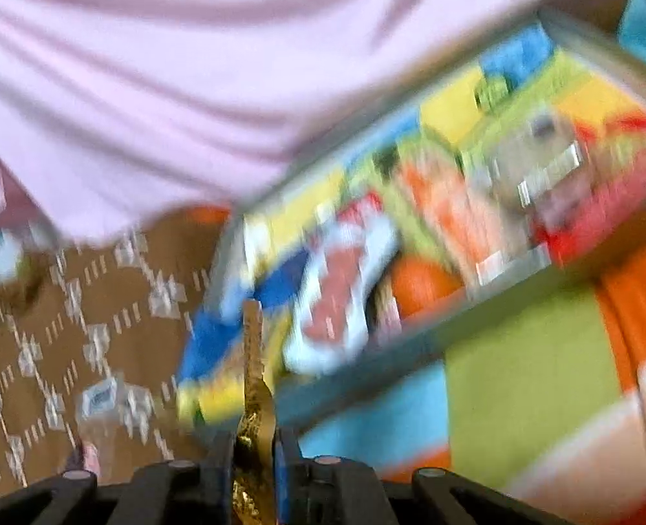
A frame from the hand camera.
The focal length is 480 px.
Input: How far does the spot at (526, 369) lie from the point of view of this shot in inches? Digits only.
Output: 7.5
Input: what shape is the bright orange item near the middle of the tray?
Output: It looks roughly round.
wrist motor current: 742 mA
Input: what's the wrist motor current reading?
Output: 742 mA
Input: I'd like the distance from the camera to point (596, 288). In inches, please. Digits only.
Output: 7.4
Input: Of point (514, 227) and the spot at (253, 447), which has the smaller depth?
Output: spot at (253, 447)
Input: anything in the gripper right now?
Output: Yes, there's a thin, shiny gold strip upright at the jaws.
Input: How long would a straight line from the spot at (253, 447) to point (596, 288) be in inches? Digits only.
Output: 6.3
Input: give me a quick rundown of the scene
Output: A blurry, tilted view of a grey-edged tray holding a mix of colourful packets and other items. It sits on a multicolour cloth, with a brown patterned fabric to the left and a pale pink cloth behind.
